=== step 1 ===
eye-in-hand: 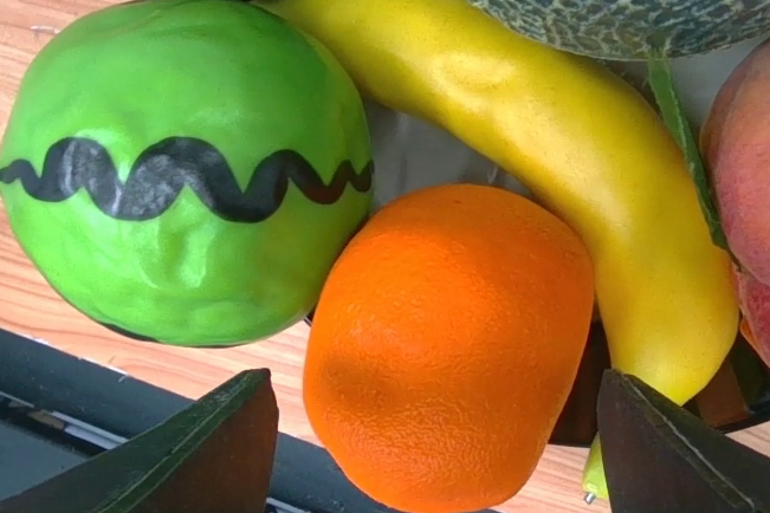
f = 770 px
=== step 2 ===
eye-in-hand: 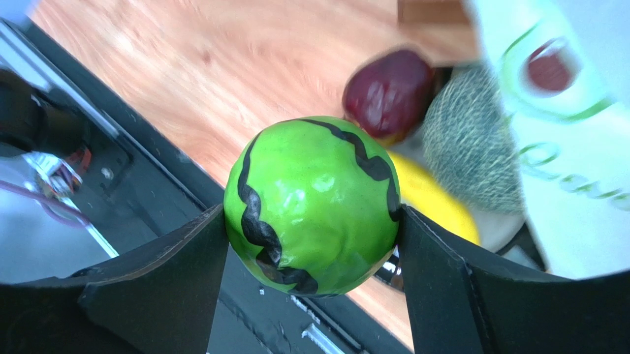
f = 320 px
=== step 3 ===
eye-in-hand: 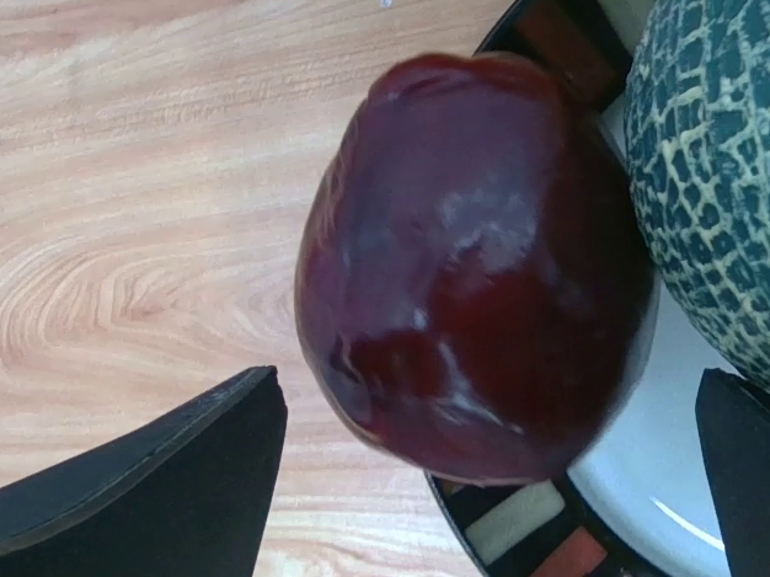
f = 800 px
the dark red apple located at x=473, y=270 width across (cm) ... 6.0
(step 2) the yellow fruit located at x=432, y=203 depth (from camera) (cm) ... 26.9
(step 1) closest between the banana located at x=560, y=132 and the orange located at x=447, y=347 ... orange
